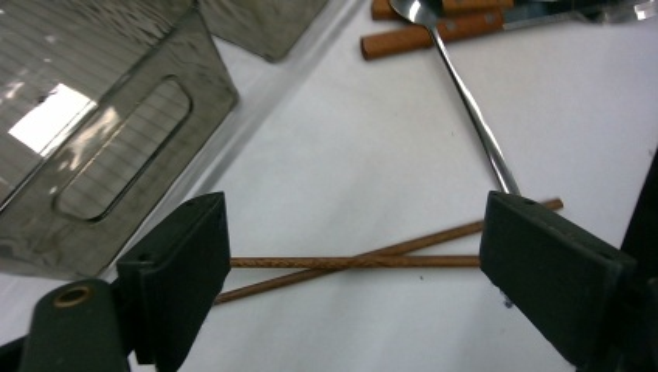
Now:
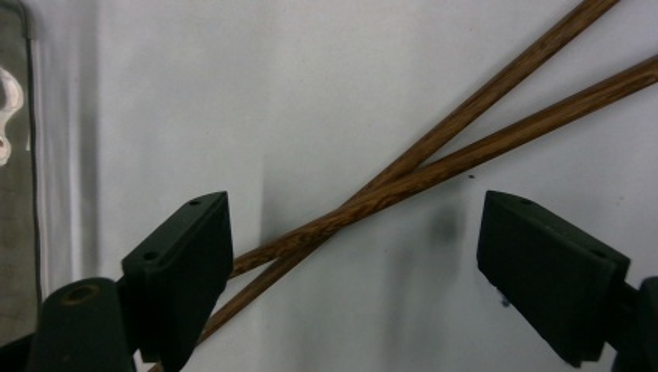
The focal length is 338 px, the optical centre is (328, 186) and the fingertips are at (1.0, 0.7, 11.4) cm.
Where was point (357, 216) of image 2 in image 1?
[350, 264]
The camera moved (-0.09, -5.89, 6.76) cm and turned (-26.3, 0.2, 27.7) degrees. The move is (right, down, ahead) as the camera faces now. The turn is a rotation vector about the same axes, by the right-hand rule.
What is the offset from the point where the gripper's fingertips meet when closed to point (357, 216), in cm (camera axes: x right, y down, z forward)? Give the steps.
Match in image 1: (350, 264)
Lens distortion: small
Corrected for the turn = (350, 264) rotated by (26.3, -0.2, -27.7) degrees = (345, 93)
Shift in y = 93 - 216 = -123 px
Pixels from centre = 93 - 186 = -93 px
Depth = (focal length × move down - pixels from centre × move ahead) / shift = (338 × (-5.89) - (-93) × 6.76) / (-123) = (-1990.82 - (-628.68)) / (-123) = -1362.14 / (-123) = 11.1 cm
Right of the camera = (x - centre x) × depth / focal length = (357 - 328) × 11.1 / 338 = 1.0 cm
Down from the camera = (y - centre y) × depth / focal length = (216 - 186) × 11.1 / 338 = 1.0 cm
Offset = (right, down, depth) - fingertips = (1.0, 1.0, 11.1) - (1.0, 0.7, 11.4) = (0.0, 0.3, -0.3) cm
If I closed now, would that point be between the fingertips? yes
